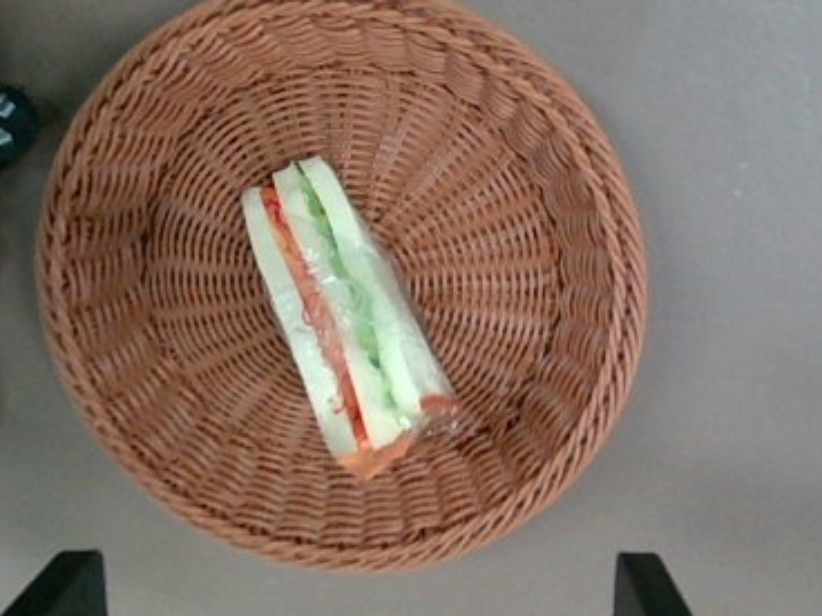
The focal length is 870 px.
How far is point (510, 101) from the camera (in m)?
0.40
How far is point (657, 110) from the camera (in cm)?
43.0
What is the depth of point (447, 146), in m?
0.43
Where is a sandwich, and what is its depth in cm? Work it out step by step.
Pixel: (369, 371)
Opposite edges: (288, 341), (399, 288)
Size in pixels = sqrt((399 - 288)^2 + (341 - 288)^2) = 123 px
Physical size: about 5.4 cm
Depth = focal length * physical size / size in pixels = 870 * 5.4 / 123 = 38.2 cm
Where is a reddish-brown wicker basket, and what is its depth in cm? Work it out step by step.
Pixel: (463, 148)
Opposite edges: (39, 275), (644, 275)
Size in pixels = 644 - 39 = 605 px
Physical size: about 28.8 cm
Depth = focal length * physical size / size in pixels = 870 * 28.8 / 605 = 41.4 cm
